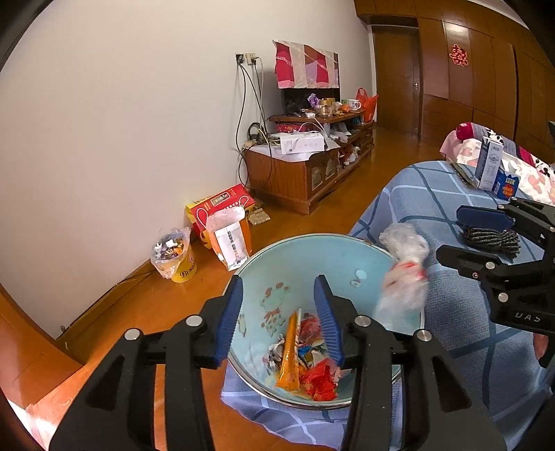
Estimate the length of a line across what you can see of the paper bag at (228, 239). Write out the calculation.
Real size ~ 19.6 cm
Edge pixels: (211, 245), (250, 233)
Size in pixels = sqrt((250 - 211)**2 + (245 - 233)**2) = 41 px
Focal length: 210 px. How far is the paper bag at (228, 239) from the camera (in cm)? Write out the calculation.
Depth = focal length * real size / size in pixels = 210 * 19.6 / 41 = 100.4 cm
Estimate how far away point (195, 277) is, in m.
1.017
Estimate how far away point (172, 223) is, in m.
1.137
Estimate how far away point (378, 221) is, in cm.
41.8
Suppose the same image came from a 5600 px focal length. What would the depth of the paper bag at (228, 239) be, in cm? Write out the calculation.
Depth = focal length * real size / size in pixels = 5600 * 19.6 / 41 = 2677.1 cm
